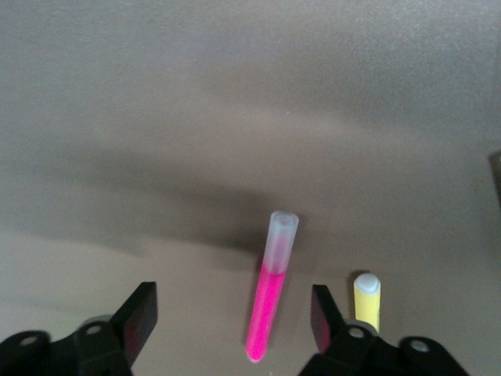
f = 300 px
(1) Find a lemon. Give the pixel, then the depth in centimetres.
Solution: The camera can't see the lemon from here.
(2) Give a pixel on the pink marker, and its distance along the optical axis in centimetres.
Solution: (268, 302), 19.6 cm
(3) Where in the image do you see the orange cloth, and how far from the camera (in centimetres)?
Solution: I don't see any orange cloth in this image.
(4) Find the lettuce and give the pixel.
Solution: I don't see the lettuce anywhere in the frame.
